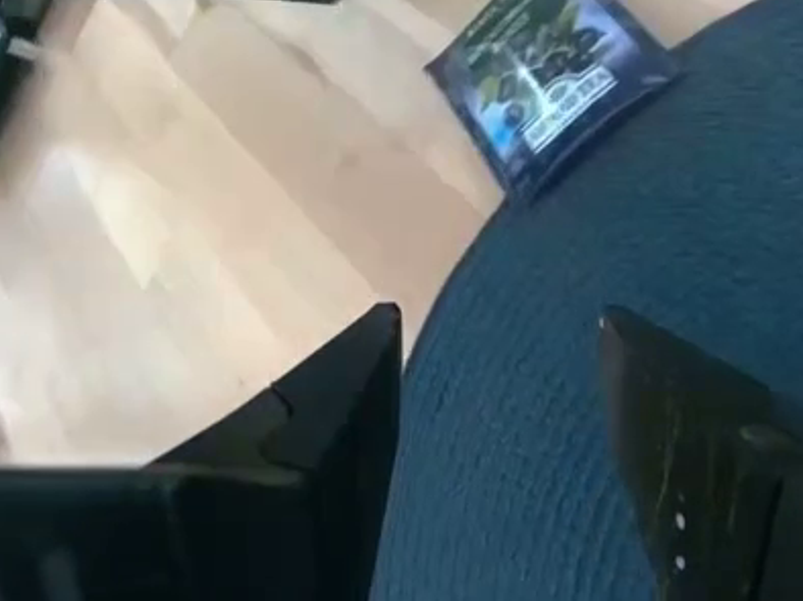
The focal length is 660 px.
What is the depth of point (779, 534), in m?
0.058
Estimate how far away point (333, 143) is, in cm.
27.4
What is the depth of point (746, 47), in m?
0.185
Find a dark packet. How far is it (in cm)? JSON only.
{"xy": [555, 60], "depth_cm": 21.5}
